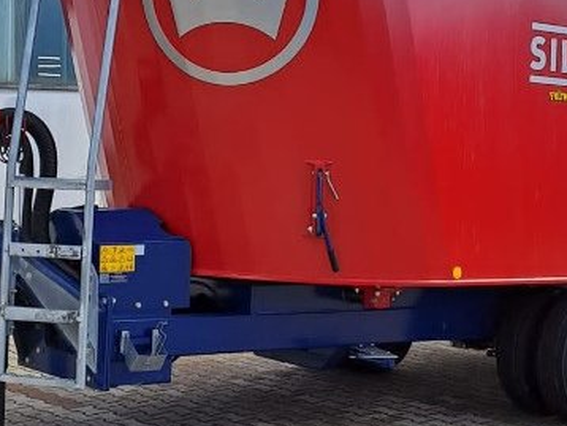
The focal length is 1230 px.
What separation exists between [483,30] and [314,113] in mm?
1167

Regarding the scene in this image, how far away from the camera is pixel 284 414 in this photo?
7.81m

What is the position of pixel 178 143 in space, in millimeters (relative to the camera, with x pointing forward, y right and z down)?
(6366, -549, -363)

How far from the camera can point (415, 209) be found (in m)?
6.53

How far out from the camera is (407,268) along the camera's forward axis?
657 cm

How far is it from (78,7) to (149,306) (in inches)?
69.5

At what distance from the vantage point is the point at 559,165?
727cm

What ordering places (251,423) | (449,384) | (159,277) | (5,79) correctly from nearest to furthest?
(159,277) < (251,423) < (449,384) < (5,79)

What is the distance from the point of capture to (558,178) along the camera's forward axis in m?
7.26

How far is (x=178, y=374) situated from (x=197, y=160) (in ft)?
9.56

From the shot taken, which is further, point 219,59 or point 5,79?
point 5,79

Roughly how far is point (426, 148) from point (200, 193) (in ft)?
4.01

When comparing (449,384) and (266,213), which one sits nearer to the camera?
(266,213)

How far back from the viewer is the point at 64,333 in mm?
6108

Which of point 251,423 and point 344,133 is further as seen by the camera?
point 251,423

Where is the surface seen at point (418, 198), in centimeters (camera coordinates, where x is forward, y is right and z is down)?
(653, 71, -8)

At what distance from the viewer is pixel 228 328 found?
21.4 feet

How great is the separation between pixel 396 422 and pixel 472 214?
1.58 metres

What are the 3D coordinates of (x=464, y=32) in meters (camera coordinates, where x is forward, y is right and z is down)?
(6.64, 0.98, -0.98)

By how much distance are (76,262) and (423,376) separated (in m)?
3.75

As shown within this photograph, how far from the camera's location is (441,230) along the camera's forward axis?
6641mm

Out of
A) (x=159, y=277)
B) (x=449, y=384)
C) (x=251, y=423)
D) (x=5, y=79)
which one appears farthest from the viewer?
(x=5, y=79)

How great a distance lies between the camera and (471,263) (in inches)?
269
